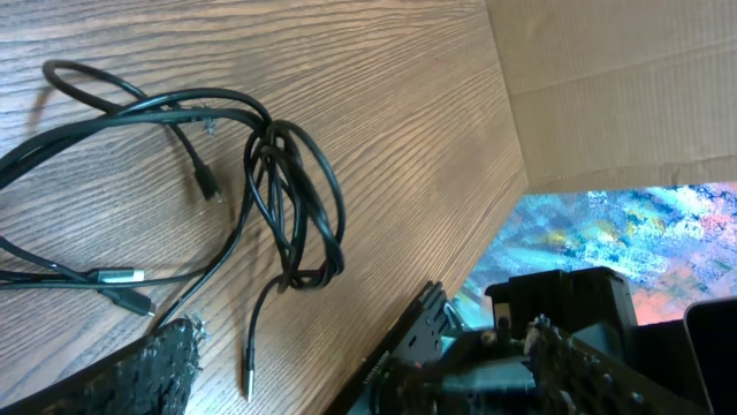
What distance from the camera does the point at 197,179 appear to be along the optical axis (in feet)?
0.92

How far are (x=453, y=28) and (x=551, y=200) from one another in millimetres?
419

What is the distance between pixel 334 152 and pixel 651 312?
77.8cm

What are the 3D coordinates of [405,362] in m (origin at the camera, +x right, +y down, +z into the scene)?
(0.039, 0.168, 0.407)

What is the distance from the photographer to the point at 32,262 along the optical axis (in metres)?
0.21

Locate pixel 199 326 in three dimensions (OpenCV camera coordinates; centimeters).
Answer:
(-12.7, 8.9, 27.8)

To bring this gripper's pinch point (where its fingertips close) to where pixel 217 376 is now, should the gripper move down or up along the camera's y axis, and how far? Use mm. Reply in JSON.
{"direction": "down", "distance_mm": 96}

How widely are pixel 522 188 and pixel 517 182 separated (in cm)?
2.7

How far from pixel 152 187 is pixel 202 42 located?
0.12m

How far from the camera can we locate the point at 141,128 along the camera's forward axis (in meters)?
0.25

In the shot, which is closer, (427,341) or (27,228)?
(27,228)

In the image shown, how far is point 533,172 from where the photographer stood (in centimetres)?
75.6

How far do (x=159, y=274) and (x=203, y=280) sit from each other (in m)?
0.03

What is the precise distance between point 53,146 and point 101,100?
0.137ft

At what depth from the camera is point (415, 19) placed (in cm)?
49.7

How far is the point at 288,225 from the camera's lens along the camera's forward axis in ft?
1.11

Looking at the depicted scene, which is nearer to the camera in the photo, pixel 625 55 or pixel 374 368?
pixel 374 368

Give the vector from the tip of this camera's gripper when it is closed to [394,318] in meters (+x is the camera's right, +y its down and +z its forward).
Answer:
(0.030, 0.097, 0.347)

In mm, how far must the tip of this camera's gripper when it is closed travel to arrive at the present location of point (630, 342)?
108

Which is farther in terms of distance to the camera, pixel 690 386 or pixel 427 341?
pixel 427 341

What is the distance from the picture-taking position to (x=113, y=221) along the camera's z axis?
24.0 centimetres

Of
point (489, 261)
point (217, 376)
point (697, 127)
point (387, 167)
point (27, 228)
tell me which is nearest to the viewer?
point (27, 228)

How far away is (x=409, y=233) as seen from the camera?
1.538 ft

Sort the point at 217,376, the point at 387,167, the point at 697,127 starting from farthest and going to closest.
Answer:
the point at 697,127 → the point at 387,167 → the point at 217,376

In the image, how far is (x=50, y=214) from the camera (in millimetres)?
217

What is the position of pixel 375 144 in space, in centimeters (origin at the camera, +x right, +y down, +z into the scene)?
(0.7, -7.2, 42.9)

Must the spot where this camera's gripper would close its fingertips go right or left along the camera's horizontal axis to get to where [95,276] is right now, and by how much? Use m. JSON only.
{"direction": "left", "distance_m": 0.170}
